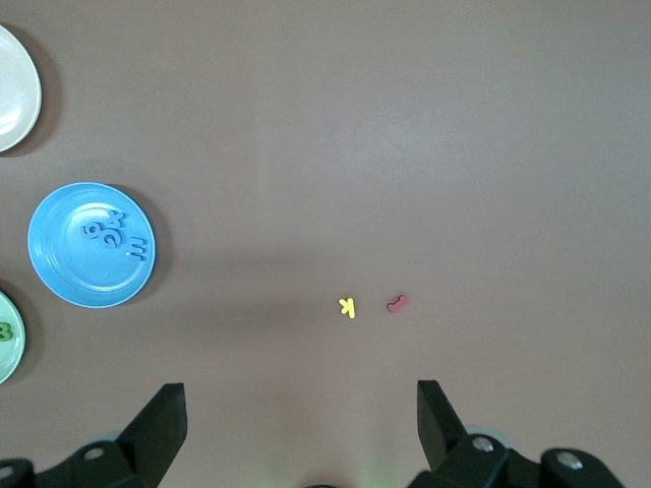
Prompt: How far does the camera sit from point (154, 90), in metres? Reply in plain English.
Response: Looking through the camera, point (154, 90) is about 0.598 metres away.

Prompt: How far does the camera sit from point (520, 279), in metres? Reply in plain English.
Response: Looking through the camera, point (520, 279) is about 0.639 metres away.

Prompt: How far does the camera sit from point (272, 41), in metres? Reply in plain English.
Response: Looking through the camera, point (272, 41) is about 0.587 metres away.

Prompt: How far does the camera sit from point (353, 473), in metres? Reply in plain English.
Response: Looking through the camera, point (353, 473) is about 0.691 metres away.

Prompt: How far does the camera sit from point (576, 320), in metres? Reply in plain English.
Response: Looking through the camera, point (576, 320) is about 0.649 metres away.

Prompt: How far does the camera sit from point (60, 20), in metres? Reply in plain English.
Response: Looking through the camera, point (60, 20) is about 0.584 metres away.

